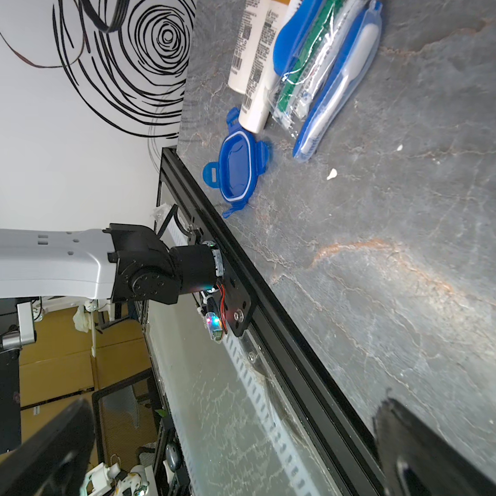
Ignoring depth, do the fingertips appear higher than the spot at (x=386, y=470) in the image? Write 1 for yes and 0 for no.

1

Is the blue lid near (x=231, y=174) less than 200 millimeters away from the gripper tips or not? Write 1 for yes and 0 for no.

0

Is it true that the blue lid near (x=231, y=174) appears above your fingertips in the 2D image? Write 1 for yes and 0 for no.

1

